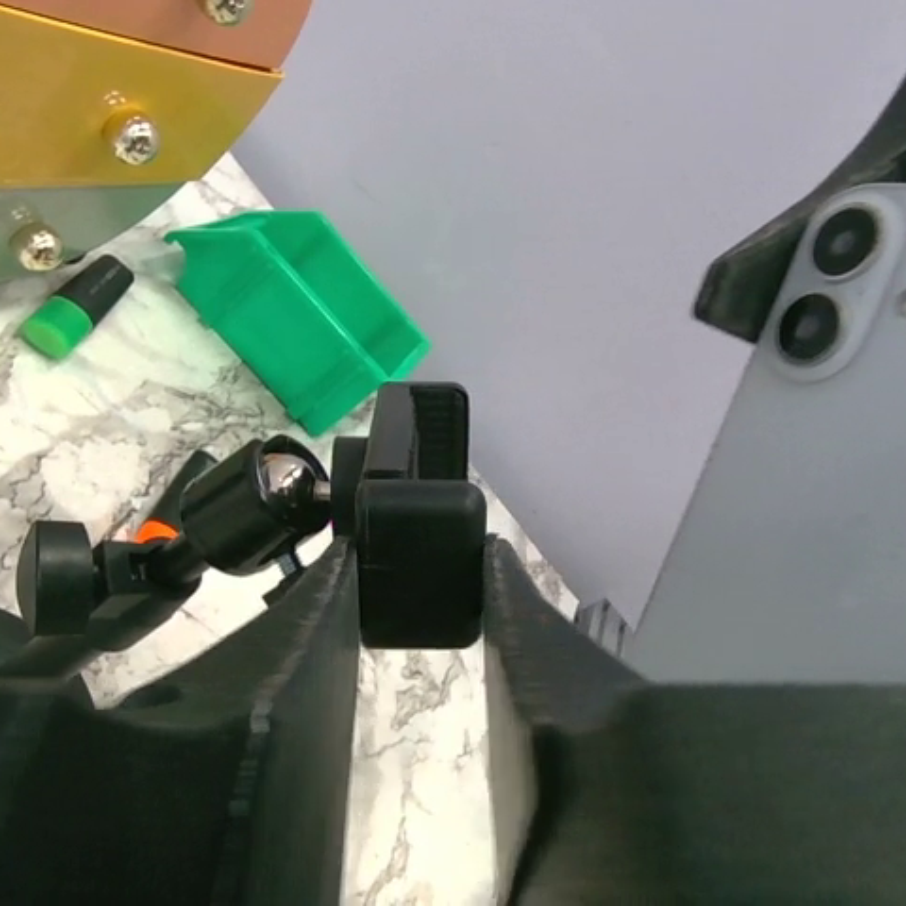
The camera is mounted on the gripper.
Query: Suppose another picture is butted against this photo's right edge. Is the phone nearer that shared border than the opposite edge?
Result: Yes
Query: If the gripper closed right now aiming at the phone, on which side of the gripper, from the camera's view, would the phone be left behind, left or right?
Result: Right
